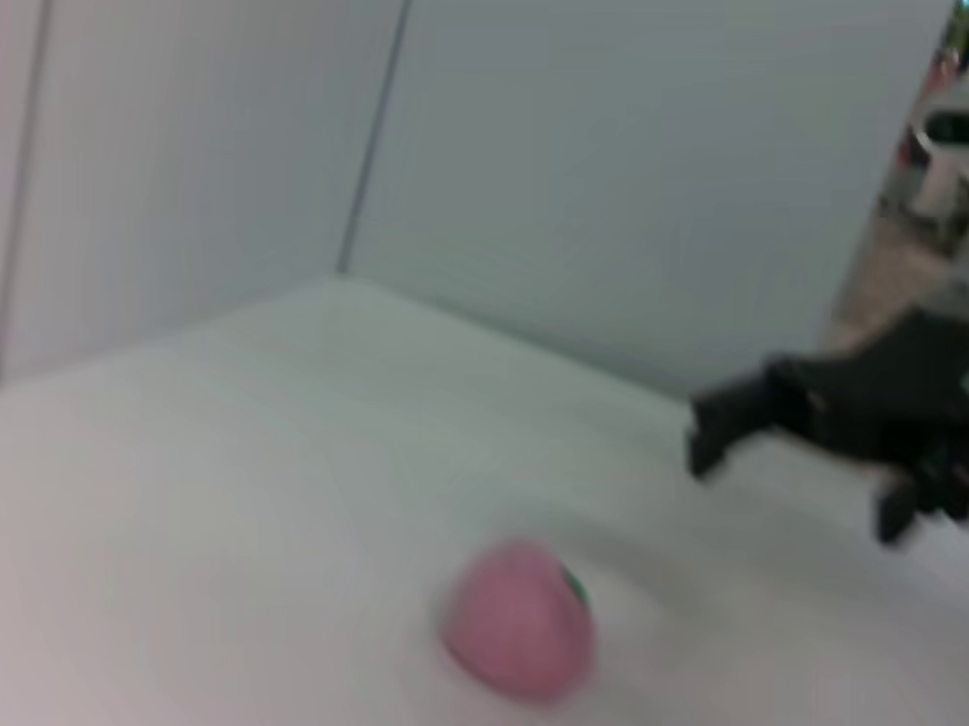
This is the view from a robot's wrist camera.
- camera-to-peach distance (cm): 41.3
- the peach width (real) (cm): 6.0
